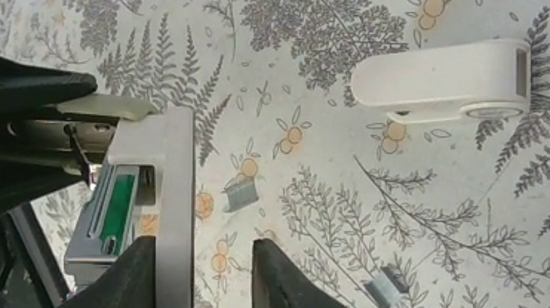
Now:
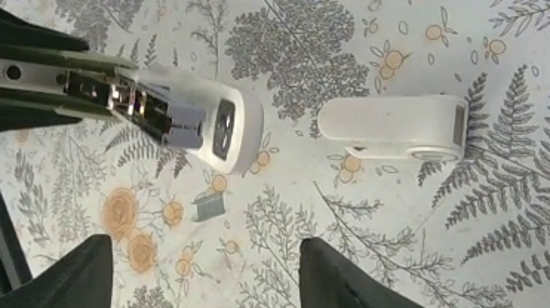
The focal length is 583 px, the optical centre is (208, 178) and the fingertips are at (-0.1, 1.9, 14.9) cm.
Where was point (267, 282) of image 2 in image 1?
[312, 272]
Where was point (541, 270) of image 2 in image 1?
out of view
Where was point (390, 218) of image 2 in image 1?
[446, 190]
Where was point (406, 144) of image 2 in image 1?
[458, 102]
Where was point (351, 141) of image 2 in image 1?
[392, 106]
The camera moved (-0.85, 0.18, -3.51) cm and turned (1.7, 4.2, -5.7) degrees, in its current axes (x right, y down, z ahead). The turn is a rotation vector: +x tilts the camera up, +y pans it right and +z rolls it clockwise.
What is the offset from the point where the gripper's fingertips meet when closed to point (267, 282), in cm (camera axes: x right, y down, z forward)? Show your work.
Match in image 1: (312, 272)
Lens distortion: small
With the camera's turn undone = (312, 272) rotated by (-1.7, -4.2, 5.7) degrees = (258, 297)
Shift in y = 297 - 282 = 15 px
Pixels from centre = 297 - 178 = 119 px
Depth = (focal length × move down - pixels from centre × move ahead) / shift = (583 × 0.18 - 119 × (-3.51)) / 15 = (104.94 - (-417.69)) / 15 = 522.63 / 15 = 34.8 cm
Right of the camera = (x - centre x) × depth / focal length = (267 - 208) × 34.8 / 583 = 3.5 cm
Down from the camera = (y - centre y) × depth / focal length = (282 - 178) × 34.8 / 583 = 6.2 cm
From the fingertips = (right, down, depth) - fingertips = (3.5, 6.2, 34.8) - (-0.1, 1.9, 14.9) = (3.6, 4.3, 19.9) cm
Between the fingers? no
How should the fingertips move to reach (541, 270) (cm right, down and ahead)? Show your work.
Match in image 1: out of view, so can't triangulate
Estimated depth ≈ 24.8 cm
Right of the camera ≈ 14.4 cm
Down from the camera ≈ 4.0 cm
From the fingertips = (right, down, depth) - fingertips = (14.4, 4.0, 24.8) - (-0.1, 1.9, 14.9) = (14.5, 2.1, 9.9) cm
Between the fingers? no
